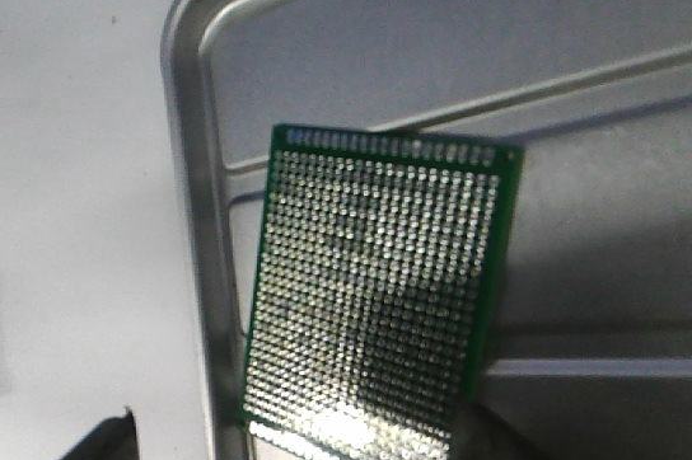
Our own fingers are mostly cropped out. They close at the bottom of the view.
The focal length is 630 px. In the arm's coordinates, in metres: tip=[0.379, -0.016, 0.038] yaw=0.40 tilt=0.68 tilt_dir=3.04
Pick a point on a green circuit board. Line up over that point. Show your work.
Green circuit board: pixel (384, 225)
Going straight down, the gripper lands at: (374, 421)
Offset right in the image ≈ 0.004 m
Offset up in the image ≈ 0.043 m
Image right, in the arm's axes = (cos(yaw), sin(yaw)) = (cos(0.40), sin(0.40)) = (0.921, 0.389)
Image up, in the arm's axes = (-sin(yaw), cos(yaw)) = (-0.389, 0.921)
Move = offset right × image right + offset up × image up = 0.004 × (0.921, 0.389) + 0.043 × (-0.389, 0.921) = (-0.013, 0.041) m
New position = tip + move = (0.379, -0.016) + (-0.013, 0.041) = (0.366, 0.025) m
Length of the move = √((-0.013)² + 0.041²) = 0.043 m
Already lined up (within 0.02 m)? 0.043 ≥ 0.02, so no
